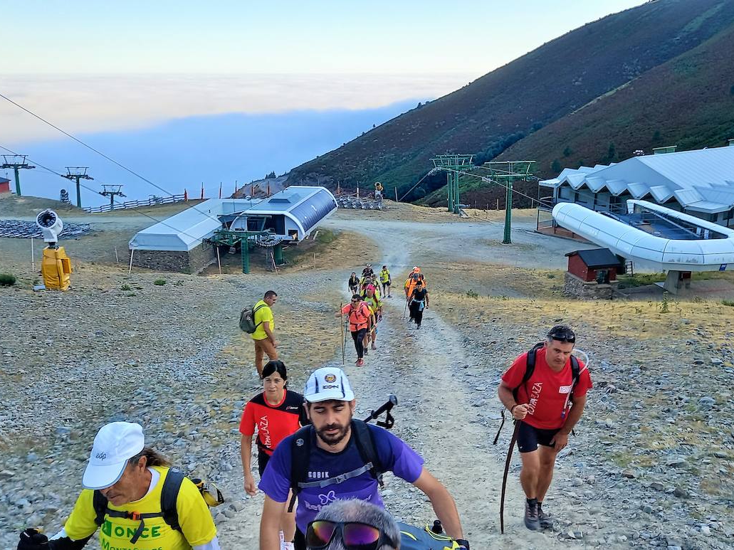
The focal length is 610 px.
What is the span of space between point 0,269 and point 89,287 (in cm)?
589

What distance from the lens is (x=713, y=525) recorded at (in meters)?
6.04

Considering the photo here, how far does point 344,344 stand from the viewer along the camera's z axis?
1384 cm

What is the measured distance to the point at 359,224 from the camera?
153 ft

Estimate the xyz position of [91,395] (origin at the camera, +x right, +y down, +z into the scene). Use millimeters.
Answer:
(-5214, 2281, 11828)

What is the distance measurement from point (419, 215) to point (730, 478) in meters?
43.7

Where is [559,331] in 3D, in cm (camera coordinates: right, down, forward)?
(168, 49, 529)

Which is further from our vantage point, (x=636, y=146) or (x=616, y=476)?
(x=636, y=146)

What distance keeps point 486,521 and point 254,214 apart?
35635 mm

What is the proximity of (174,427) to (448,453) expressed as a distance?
4409mm

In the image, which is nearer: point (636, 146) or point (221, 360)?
point (221, 360)

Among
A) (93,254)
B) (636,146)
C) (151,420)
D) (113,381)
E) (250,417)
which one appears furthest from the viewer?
(636,146)

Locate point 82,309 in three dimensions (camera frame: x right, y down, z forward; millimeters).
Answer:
(-8087, 995, 17802)

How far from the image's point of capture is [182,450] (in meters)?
9.05

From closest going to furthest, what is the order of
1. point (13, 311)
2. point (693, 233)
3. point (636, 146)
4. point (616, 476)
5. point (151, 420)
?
point (616, 476), point (151, 420), point (13, 311), point (693, 233), point (636, 146)

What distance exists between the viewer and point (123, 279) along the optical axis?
76.4ft

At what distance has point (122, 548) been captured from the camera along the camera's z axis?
11.7 ft

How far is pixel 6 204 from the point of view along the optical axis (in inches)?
1990

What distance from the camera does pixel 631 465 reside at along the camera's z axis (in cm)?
742

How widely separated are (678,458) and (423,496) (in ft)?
10.5

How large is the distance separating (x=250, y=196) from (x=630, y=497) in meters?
55.2

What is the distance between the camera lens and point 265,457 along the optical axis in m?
5.70

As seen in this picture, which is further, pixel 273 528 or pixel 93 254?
pixel 93 254
